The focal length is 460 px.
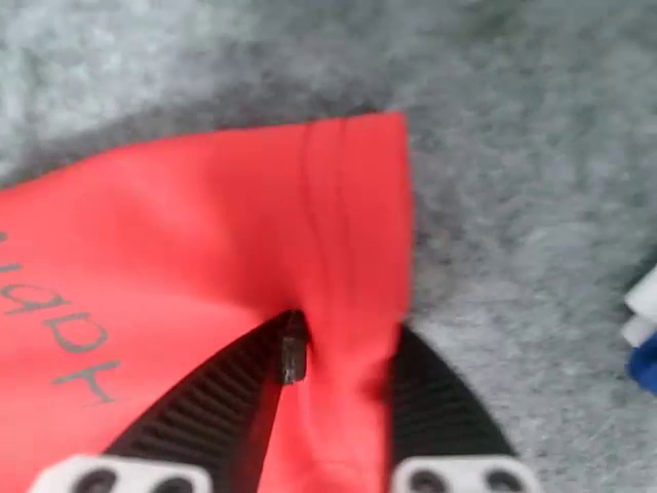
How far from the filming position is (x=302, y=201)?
11.1cm

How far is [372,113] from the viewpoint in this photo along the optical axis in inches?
4.12

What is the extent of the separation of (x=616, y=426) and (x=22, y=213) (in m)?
0.19

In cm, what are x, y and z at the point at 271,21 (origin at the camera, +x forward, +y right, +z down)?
(9.6, -1.4, -4.6)

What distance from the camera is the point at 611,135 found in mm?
106

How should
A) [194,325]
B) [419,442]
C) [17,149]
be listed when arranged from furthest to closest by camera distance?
[194,325], [17,149], [419,442]

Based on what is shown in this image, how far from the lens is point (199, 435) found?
85 millimetres

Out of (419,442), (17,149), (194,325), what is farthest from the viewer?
(194,325)

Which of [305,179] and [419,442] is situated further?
[305,179]

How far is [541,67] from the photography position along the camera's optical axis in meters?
0.10

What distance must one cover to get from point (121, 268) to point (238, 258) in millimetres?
30

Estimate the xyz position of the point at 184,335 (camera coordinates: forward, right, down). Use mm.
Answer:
(132, -44, 25)

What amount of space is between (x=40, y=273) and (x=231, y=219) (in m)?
0.06

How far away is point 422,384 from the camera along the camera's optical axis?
0.10 metres

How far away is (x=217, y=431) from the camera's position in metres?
0.09

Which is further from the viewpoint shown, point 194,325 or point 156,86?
point 194,325

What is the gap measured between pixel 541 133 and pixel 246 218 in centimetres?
7.2

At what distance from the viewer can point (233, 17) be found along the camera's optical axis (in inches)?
3.75

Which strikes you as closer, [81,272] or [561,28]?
[561,28]

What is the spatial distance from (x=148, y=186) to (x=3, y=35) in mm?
42

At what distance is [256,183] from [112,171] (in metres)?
0.03

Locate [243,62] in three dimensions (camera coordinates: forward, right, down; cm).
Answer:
(9.9, -2.0, -4.0)

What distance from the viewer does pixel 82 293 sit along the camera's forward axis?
12.3cm
